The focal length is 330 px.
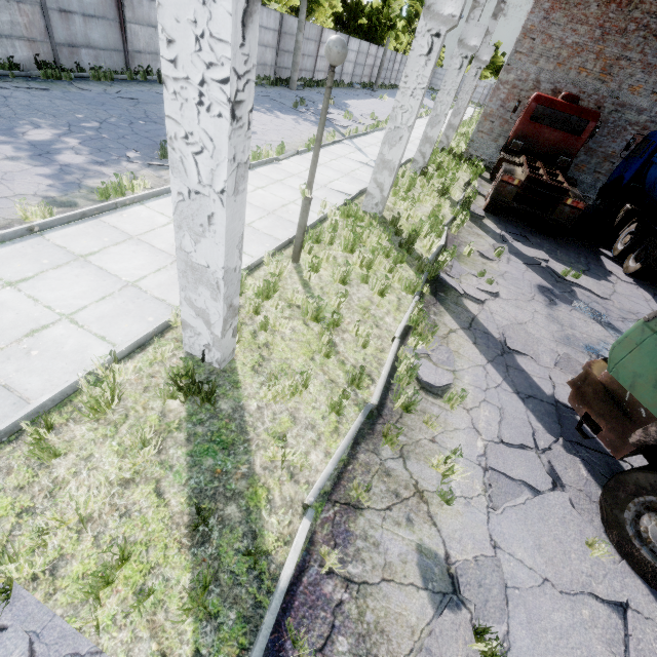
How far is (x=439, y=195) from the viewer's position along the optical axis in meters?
11.5

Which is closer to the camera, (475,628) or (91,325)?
(475,628)

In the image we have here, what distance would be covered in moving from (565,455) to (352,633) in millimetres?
3541

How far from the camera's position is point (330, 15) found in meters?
34.1

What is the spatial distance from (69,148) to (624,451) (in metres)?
11.9

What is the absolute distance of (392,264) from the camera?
7.11m

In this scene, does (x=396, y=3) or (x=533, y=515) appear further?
(x=396, y=3)

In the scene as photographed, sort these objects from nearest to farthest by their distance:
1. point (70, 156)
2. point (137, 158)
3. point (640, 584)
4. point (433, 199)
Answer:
1. point (640, 584)
2. point (70, 156)
3. point (137, 158)
4. point (433, 199)

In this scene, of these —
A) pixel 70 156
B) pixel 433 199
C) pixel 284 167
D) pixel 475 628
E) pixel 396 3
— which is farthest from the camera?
pixel 396 3

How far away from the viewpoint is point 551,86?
53.6ft

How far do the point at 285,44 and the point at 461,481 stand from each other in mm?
29019

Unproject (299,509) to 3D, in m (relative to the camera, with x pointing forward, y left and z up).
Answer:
(3.25, 0.29, -1.79)

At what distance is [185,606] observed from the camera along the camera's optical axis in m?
2.55

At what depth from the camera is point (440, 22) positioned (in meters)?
6.75

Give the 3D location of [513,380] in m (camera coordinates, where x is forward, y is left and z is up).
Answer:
(5.49, -3.10, -0.87)

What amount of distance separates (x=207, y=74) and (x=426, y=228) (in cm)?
770

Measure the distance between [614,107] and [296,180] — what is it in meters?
17.0

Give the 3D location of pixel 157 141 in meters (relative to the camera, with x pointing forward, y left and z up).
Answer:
(9.69, 5.04, 5.52)

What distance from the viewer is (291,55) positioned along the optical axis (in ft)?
78.4

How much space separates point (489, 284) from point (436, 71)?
78.5m

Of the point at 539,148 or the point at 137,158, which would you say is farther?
the point at 539,148

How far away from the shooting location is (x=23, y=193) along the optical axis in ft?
20.0

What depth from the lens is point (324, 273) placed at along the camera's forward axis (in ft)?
21.5
